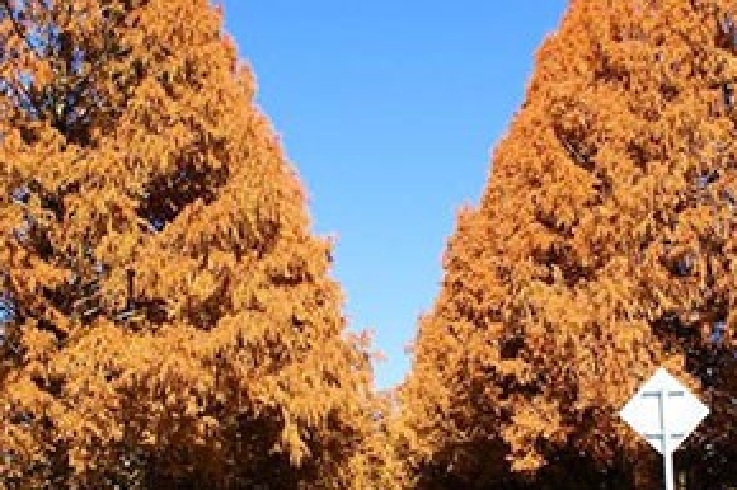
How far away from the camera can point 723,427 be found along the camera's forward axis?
18.9 metres

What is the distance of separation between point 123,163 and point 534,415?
357 inches

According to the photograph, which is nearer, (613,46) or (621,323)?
(621,323)

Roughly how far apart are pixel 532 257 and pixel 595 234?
14.0 ft

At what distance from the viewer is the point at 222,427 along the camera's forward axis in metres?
20.2

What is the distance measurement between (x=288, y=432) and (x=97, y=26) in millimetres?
7540

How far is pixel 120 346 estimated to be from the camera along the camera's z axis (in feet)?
57.3

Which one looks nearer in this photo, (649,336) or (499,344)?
(649,336)

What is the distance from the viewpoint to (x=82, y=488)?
2051 centimetres

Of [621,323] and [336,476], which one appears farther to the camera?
[336,476]

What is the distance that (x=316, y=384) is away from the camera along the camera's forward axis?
20.8 metres

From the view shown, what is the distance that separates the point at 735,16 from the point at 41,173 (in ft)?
35.9

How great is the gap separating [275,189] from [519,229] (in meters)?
6.19

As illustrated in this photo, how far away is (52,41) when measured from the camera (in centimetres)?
1976

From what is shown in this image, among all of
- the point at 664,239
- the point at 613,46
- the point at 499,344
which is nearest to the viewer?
the point at 664,239

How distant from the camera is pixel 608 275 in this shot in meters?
18.2

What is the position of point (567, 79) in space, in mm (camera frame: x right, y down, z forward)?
(4014, -3323, 23228)

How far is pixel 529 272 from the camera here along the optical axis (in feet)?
72.4

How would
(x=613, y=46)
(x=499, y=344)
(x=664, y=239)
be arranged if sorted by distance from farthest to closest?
1. (x=499, y=344)
2. (x=613, y=46)
3. (x=664, y=239)

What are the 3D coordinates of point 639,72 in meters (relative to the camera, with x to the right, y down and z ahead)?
(4.57, -2.92, 19.46)

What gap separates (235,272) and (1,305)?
3751 millimetres

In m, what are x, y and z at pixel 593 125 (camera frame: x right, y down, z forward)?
(4.24, -2.25, 21.79)

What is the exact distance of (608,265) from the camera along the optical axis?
18.1 m
